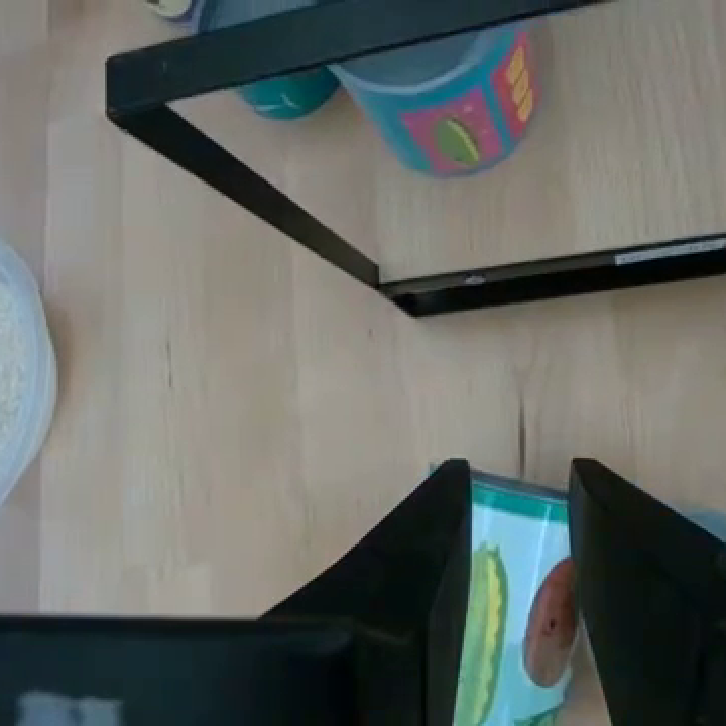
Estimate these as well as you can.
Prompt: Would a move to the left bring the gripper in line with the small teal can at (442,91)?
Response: Yes

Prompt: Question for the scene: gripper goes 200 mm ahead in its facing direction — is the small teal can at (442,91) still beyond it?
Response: No

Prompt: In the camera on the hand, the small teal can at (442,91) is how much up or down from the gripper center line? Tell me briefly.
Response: Approximately 67 mm up.

